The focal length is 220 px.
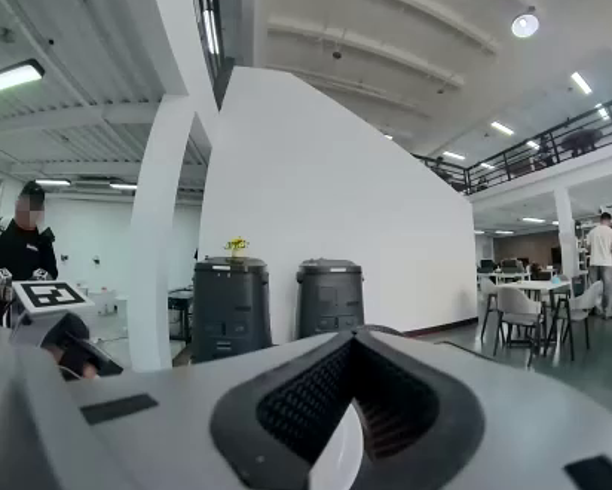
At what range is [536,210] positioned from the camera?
11.696ft

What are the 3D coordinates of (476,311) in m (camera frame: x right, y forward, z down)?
(2.560, 2.801, 1.108)

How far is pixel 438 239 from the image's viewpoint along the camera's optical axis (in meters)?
2.74

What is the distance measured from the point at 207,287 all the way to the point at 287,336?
1099mm

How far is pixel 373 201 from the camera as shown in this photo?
2600 millimetres

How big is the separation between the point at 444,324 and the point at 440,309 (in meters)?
0.24

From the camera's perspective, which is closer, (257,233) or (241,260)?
(241,260)

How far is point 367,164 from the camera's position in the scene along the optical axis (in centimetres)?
262.6

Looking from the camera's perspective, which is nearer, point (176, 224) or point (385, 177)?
point (385, 177)

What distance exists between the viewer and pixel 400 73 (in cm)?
437.7

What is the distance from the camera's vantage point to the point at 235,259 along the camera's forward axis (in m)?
1.84

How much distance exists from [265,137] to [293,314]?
1.97 m

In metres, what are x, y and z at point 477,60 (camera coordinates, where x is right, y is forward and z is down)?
(4.023, 3.369, -4.588)

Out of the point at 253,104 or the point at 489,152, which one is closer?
the point at 253,104

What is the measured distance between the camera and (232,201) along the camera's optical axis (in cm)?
234.3

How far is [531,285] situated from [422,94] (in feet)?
19.10

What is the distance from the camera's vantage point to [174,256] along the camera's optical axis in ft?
15.03
